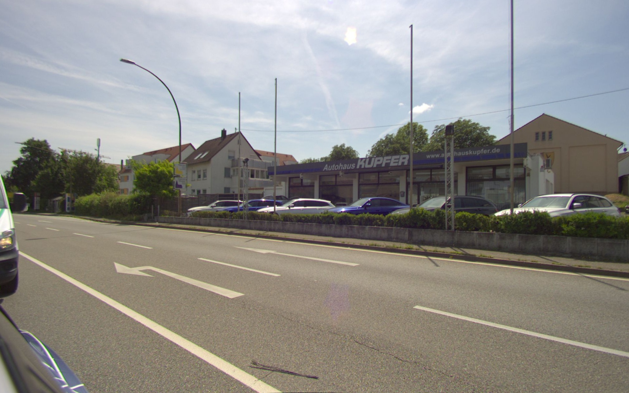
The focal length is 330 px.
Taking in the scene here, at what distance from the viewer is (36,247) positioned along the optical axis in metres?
11.3

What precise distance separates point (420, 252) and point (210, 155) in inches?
1694

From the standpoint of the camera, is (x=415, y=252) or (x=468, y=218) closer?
(x=415, y=252)

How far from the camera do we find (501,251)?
8.50m

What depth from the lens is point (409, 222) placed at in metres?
10.4

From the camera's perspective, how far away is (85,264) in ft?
26.0

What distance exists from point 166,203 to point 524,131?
47750 millimetres

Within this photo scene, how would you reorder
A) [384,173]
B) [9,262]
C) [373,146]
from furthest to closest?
[373,146] > [384,173] > [9,262]

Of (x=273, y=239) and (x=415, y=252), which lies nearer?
(x=415, y=252)

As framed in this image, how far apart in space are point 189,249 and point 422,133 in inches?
2447

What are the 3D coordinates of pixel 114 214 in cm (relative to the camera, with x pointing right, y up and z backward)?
(-1733, -160, -2900)

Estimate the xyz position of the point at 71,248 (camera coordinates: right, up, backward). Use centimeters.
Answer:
(-798, -173, -1097)

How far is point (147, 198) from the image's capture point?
25674 millimetres

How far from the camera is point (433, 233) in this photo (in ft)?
32.0

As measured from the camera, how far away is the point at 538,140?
45.7 metres

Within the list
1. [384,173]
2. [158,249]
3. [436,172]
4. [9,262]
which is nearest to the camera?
[9,262]

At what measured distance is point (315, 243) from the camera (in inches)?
440

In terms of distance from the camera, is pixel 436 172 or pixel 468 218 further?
pixel 436 172

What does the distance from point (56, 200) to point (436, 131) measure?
204 feet

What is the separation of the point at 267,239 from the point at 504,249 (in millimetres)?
7977

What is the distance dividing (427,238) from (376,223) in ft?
6.69

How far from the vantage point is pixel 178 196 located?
84.7 feet

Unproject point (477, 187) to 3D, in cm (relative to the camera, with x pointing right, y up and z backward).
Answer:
(1227, 60, -2394)
